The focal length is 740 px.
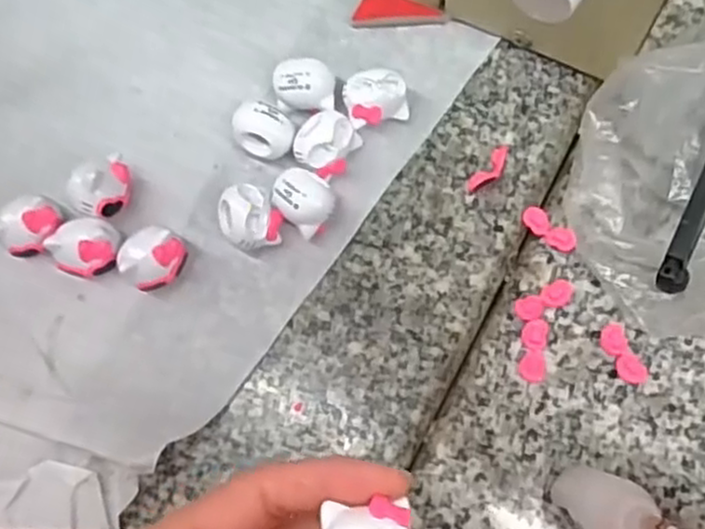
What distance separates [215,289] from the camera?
30.8cm

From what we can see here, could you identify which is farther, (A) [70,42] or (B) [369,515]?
(A) [70,42]

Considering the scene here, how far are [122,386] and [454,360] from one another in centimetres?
13.0

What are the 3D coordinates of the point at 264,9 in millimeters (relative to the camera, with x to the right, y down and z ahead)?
(-40, -115, 338)

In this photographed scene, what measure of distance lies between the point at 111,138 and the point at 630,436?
0.804 ft

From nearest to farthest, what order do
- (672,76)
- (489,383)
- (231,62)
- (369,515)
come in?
(369,515) → (672,76) → (489,383) → (231,62)

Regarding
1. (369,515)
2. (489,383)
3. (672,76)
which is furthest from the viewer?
(489,383)

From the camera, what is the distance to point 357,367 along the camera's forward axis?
0.968 feet

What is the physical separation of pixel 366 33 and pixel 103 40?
0.117m

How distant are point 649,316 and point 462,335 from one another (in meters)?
0.076

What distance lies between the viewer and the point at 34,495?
28.5 cm

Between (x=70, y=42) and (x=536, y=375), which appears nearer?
(x=536, y=375)

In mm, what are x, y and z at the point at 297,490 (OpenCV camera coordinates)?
(-16, 66, 217)

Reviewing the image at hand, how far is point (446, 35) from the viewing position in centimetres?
33.0

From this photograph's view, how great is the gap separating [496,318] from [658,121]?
99 millimetres

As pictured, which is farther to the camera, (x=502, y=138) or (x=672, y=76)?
(x=502, y=138)

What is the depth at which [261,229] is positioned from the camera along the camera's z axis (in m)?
0.297

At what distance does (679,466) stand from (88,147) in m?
0.272

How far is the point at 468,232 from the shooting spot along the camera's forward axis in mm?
306

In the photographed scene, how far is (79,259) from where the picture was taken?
0.974 feet

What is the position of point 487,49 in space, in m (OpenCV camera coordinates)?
(0.060, -0.095, 0.325)

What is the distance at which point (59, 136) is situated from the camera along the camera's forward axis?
1.075 ft

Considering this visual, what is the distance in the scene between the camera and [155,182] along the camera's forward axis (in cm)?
31.7
